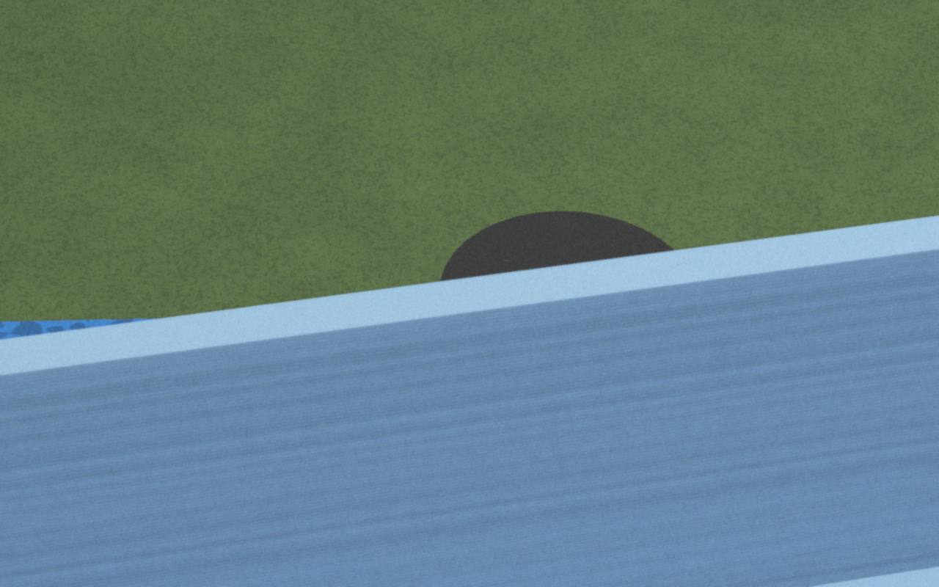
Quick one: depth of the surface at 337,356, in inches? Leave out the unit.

17.9

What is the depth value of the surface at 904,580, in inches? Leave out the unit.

20.3

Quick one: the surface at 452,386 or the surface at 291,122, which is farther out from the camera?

surface at 291,122

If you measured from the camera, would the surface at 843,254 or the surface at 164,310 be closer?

surface at 843,254

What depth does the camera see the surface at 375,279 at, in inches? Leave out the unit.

74.8

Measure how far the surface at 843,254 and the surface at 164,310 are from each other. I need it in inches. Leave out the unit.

56.2

